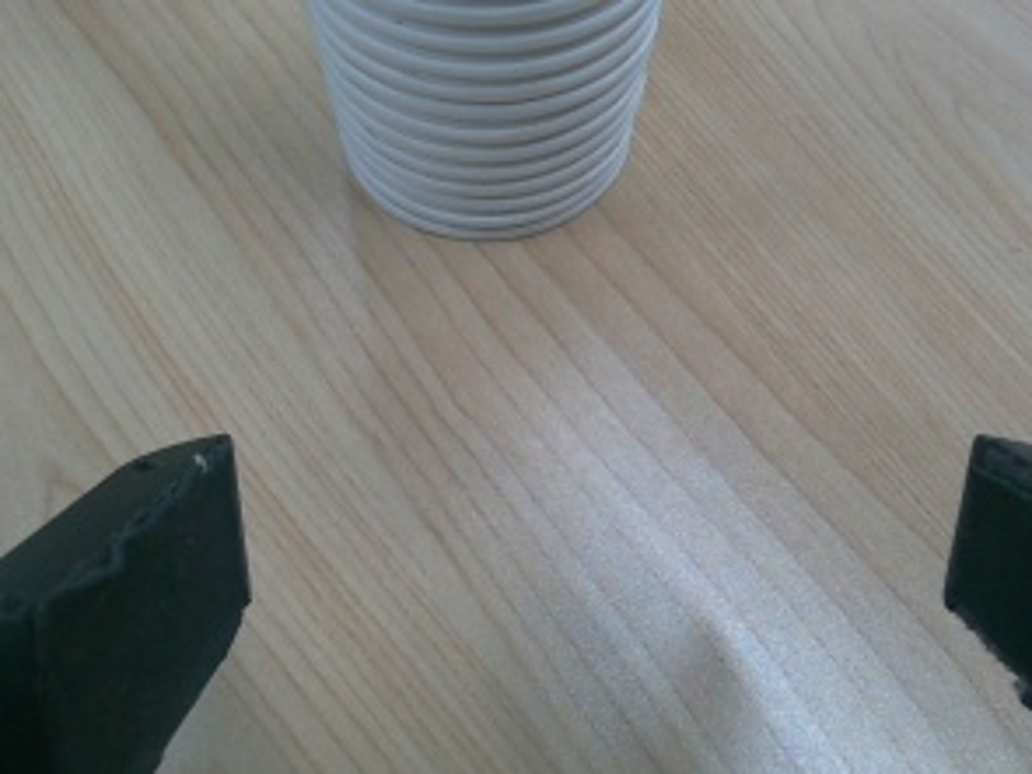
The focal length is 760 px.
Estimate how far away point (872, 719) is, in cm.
13.8
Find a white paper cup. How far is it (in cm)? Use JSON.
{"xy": [484, 89], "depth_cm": 13.8}
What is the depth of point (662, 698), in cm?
13.8
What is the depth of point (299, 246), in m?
0.17
